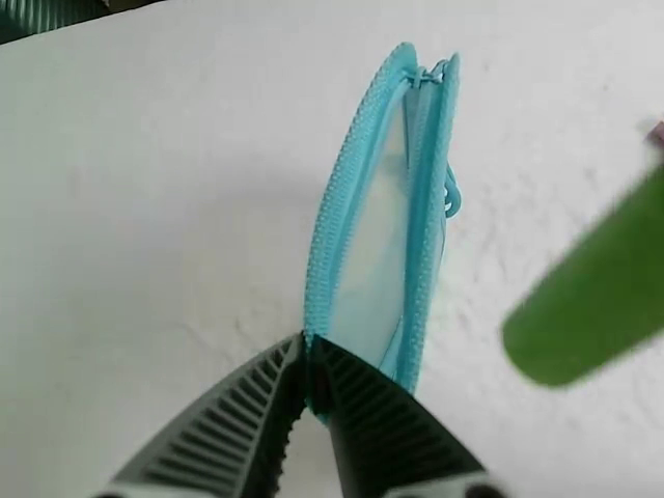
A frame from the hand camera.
front-most of point (x=138, y=199), point (x=615, y=387) - Point (x=615, y=387).
point (x=619, y=51) distance from lens - 31 centimetres.
point (x=230, y=24) z distance from camera - 35 centimetres.
point (x=278, y=15) depth value - 35 centimetres.
range point (x=278, y=15) to point (x=498, y=100) - 17 centimetres.
